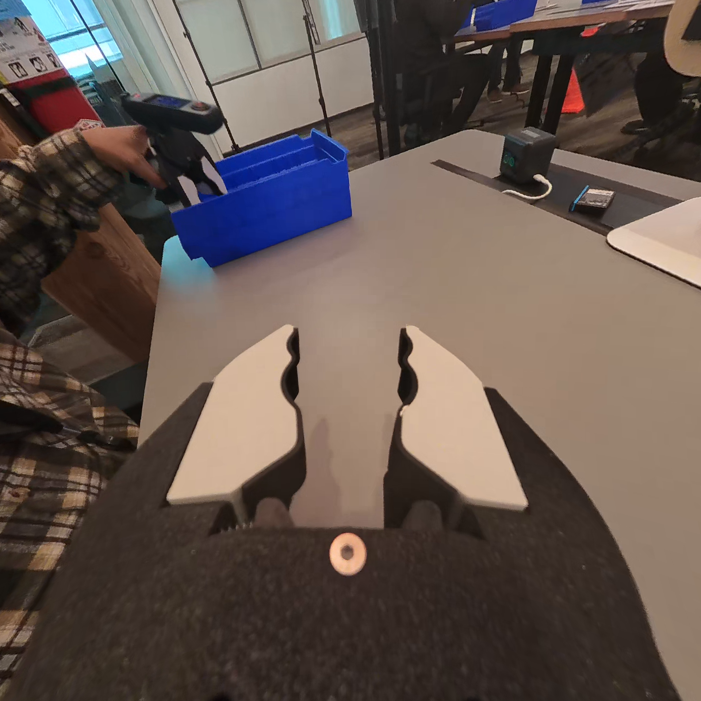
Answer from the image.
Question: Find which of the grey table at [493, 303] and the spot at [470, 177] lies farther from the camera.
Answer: spot at [470, 177]

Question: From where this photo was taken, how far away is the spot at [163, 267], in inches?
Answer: 21.5

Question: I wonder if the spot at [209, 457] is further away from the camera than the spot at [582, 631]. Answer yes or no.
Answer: Yes.

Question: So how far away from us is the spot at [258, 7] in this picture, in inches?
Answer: 138.8

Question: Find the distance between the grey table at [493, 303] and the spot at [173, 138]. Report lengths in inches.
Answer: 19.7

